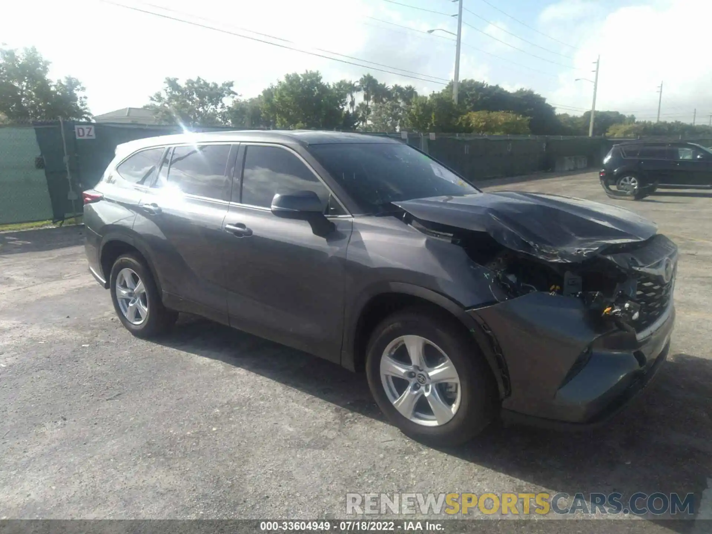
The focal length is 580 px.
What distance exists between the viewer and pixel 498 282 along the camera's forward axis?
118 inches

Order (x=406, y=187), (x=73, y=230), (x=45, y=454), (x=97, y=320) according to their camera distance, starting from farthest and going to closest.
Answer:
(x=73, y=230), (x=97, y=320), (x=406, y=187), (x=45, y=454)

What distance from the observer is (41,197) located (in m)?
12.1

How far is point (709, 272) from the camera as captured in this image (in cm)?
724

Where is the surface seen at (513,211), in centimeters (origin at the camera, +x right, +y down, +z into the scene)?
(93, -33, 342)

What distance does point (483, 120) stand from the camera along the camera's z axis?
4491cm

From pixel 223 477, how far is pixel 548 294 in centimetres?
198

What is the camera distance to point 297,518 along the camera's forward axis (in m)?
2.80

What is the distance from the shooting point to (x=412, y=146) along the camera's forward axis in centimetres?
525

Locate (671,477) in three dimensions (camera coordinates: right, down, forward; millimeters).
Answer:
(1650, 1101, 3025)

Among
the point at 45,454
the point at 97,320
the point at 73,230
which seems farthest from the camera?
the point at 73,230

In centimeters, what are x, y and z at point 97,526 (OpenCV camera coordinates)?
(-124, 125, 278)

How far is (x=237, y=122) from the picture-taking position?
78.8m

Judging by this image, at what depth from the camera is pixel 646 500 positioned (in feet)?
9.39

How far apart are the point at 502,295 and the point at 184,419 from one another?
220cm

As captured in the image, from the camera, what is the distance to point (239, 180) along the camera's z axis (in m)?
4.34

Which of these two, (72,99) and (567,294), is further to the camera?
(72,99)

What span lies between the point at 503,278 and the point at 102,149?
12.0m

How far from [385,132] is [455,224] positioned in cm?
1564

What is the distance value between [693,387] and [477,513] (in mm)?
2143

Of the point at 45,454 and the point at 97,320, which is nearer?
the point at 45,454

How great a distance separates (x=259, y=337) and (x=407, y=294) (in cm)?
192

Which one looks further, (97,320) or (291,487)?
(97,320)
